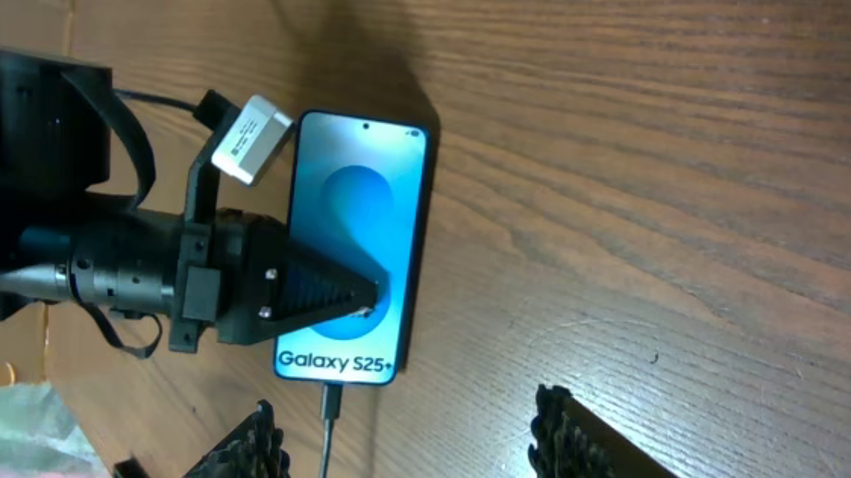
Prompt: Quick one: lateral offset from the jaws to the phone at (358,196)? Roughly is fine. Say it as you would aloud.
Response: left: two centimetres

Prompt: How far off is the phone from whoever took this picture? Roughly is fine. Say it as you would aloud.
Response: twenty-eight centimetres

